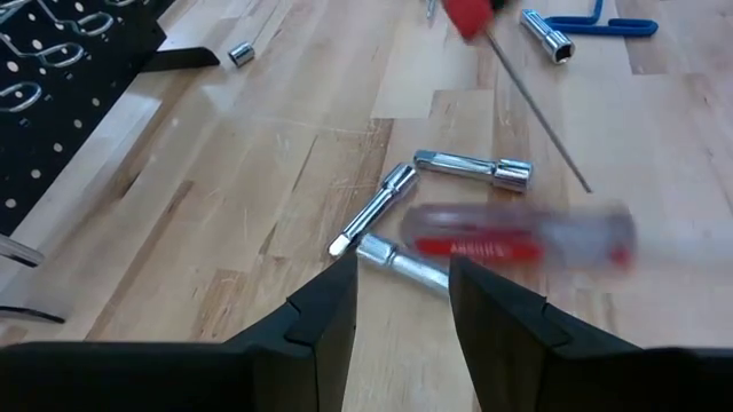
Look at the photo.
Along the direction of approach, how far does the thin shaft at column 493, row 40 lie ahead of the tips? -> 23.0cm
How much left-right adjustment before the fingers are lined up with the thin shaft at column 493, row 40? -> 8.8cm right
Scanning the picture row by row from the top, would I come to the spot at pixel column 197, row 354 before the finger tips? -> no
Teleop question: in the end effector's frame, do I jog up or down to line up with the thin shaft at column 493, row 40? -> up
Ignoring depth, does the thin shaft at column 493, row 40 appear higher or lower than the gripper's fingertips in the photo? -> higher
